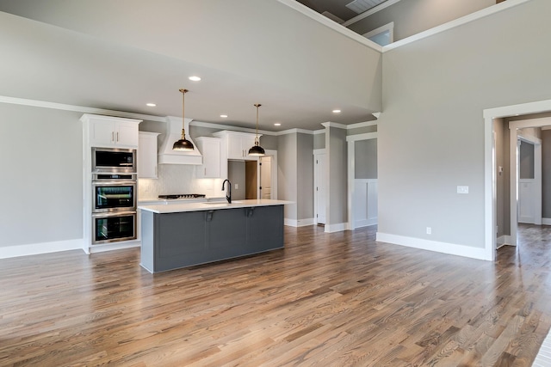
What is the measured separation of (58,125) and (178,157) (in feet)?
7.11

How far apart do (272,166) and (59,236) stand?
521 cm

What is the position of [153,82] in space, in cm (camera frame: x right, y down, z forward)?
(-174, -144, 438)

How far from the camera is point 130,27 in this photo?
10.5 feet

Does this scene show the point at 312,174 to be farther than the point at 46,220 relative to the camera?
Yes

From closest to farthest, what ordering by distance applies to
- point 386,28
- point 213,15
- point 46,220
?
point 213,15 < point 46,220 < point 386,28

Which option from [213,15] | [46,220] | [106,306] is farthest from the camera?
[46,220]

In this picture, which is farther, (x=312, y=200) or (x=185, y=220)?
(x=312, y=200)

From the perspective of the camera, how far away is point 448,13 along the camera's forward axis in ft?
20.9

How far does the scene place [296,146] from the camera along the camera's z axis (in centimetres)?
833

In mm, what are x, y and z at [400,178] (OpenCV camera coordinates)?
(2472, -102, 6059)

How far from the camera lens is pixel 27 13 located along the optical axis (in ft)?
8.95

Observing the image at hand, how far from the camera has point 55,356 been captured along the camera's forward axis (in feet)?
7.44

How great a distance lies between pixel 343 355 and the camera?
227 centimetres

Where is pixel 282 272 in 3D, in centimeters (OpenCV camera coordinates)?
(10, 124, 430)

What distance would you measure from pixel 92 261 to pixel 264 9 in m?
4.61

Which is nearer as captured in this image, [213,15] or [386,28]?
[213,15]

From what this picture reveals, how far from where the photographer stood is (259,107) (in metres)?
5.92

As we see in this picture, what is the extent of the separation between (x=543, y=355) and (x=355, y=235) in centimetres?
477

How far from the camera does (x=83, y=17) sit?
296 centimetres

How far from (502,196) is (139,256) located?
22.6 ft

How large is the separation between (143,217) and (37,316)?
192 centimetres

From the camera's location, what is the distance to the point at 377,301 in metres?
3.27
